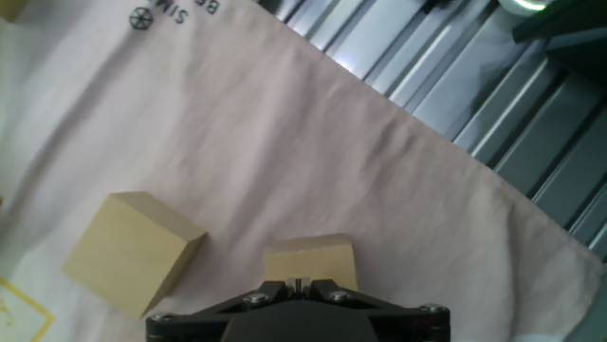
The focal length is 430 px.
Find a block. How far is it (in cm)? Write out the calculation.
Pixel: (131, 256)
Edges: (104, 298), (164, 205)
Size in the image = sqrt((164 - 104)**2 + (298 - 205)**2) = 111 px
True size ~ 7.5 cm
Depth = focal length * true size / size in the image = 430 * 7.5 / 111 = 29.1 cm
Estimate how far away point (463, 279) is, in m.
0.337
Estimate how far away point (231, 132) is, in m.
0.339
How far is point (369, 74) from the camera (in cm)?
34.5
